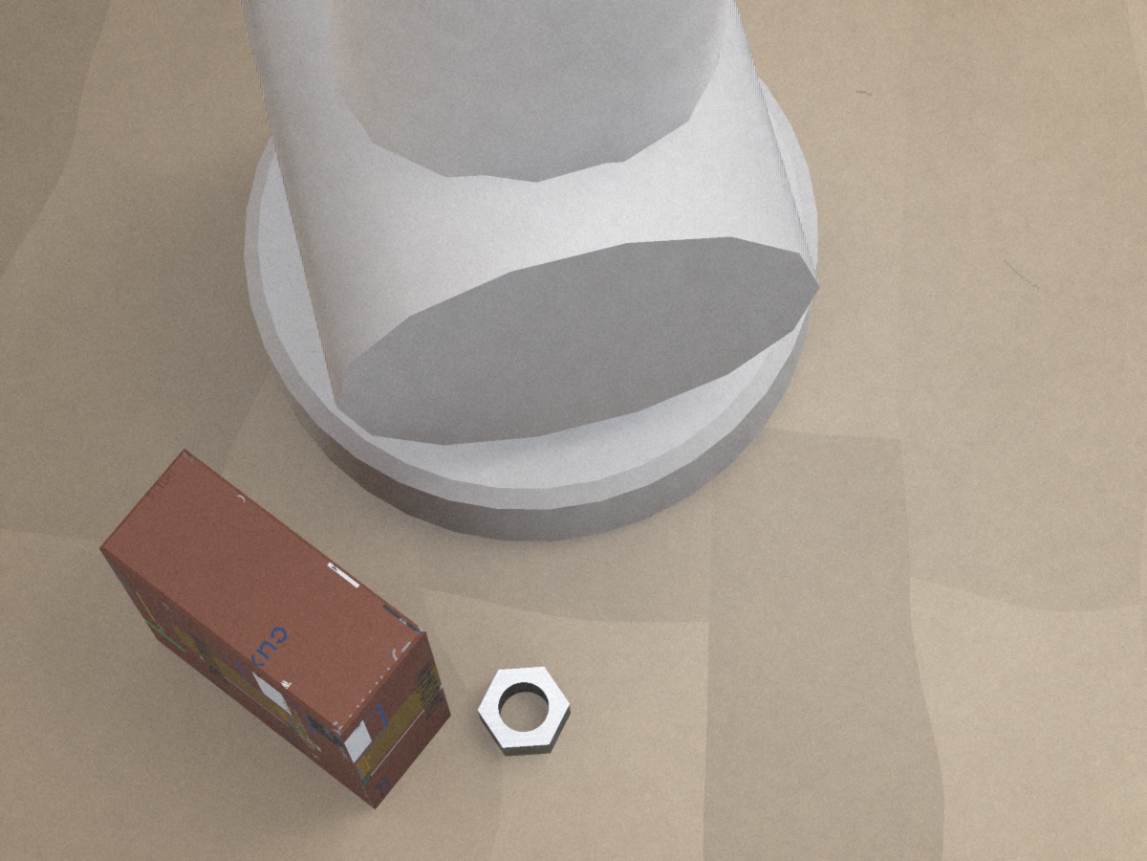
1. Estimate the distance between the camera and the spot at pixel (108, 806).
about 73.9cm
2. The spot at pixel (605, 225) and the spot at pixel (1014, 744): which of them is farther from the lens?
the spot at pixel (1014, 744)
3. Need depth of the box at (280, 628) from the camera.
about 66.7cm
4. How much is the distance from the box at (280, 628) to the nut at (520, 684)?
about 8.9cm
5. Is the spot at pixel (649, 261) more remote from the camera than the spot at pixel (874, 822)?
nope
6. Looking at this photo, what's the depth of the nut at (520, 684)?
about 73.7cm
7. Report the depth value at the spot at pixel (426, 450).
about 72.8cm
